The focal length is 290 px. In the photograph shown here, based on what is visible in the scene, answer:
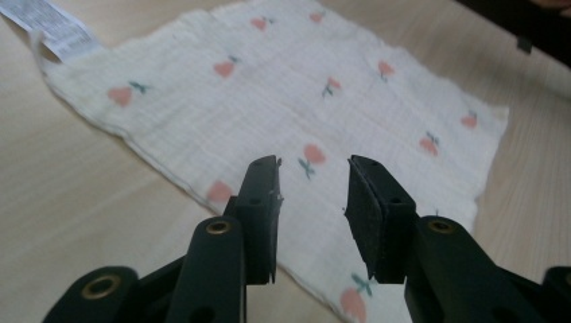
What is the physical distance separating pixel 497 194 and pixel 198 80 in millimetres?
258

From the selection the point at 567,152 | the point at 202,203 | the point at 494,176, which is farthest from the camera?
the point at 567,152

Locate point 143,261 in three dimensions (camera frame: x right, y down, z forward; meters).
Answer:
(-0.071, 0.050, 0.146)

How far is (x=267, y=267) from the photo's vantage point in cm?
7.7

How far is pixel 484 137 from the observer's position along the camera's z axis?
0.913ft

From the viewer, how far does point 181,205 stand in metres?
0.167

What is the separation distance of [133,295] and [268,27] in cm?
27.9

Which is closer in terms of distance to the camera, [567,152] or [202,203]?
[202,203]

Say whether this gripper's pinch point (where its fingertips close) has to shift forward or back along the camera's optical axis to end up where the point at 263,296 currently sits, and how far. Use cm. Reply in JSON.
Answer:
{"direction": "forward", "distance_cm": 3.9}

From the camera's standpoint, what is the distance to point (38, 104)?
0.581 ft

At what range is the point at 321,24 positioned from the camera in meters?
0.315

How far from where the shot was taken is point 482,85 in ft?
1.094

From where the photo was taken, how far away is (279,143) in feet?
0.687

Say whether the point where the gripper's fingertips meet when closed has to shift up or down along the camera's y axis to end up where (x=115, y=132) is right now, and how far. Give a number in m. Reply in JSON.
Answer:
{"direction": "up", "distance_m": 0.026}

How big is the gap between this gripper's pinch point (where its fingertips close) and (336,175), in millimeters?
97

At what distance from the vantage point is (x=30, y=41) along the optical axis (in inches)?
7.95

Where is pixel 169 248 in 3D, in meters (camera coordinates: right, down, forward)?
(-0.061, 0.045, 0.153)

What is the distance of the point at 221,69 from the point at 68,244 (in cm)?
15.9

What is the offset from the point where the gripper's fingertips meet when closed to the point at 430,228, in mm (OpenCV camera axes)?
(25, 8, -45)

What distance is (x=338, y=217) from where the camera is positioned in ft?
0.621

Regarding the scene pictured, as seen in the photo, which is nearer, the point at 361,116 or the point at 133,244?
the point at 133,244

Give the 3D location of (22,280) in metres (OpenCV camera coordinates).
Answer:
(-0.117, 0.053, 0.129)

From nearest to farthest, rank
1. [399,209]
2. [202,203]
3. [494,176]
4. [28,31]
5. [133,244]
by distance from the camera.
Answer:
1. [399,209]
2. [133,244]
3. [202,203]
4. [28,31]
5. [494,176]

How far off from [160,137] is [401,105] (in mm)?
204

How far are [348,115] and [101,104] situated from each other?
0.181 m

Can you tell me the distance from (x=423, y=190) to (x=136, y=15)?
10.81 inches

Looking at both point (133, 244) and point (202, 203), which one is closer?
point (133, 244)
